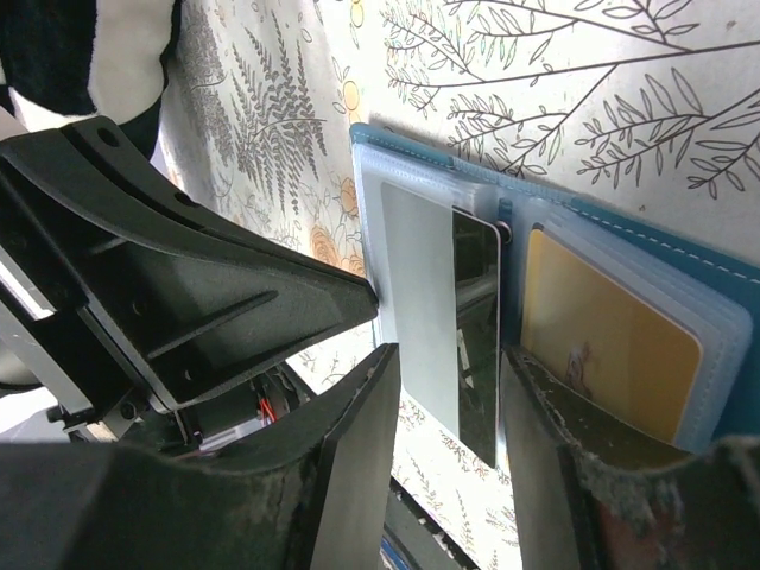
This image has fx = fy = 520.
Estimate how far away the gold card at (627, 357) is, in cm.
12.5
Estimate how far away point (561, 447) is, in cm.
7.5
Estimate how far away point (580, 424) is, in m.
0.087
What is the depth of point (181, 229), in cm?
17.1
